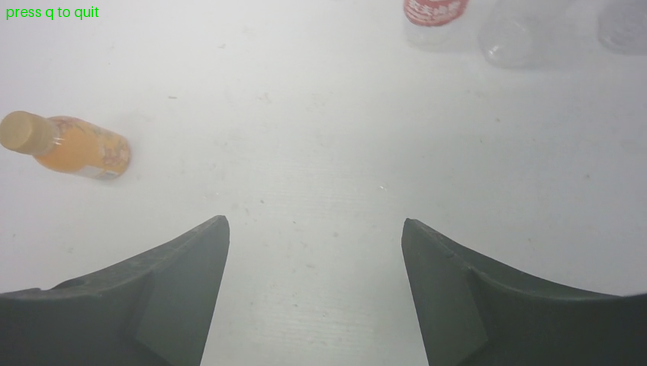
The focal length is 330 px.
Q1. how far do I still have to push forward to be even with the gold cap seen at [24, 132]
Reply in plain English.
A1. Still 154 millimetres.

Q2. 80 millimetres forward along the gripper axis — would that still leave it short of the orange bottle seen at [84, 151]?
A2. Yes.

